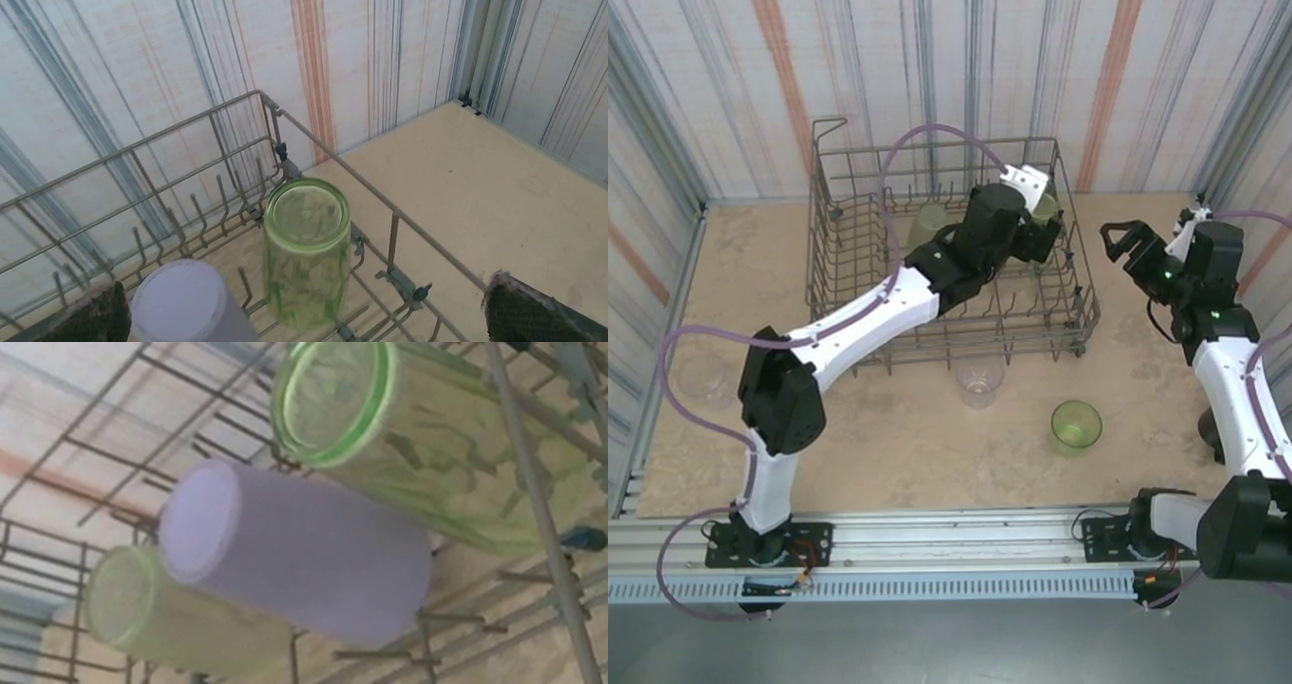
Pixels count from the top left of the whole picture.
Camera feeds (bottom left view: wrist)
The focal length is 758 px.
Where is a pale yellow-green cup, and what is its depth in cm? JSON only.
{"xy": [169, 605], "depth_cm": 41.6}
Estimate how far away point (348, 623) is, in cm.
39.8
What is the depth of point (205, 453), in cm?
69.1
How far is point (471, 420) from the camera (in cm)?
30.1
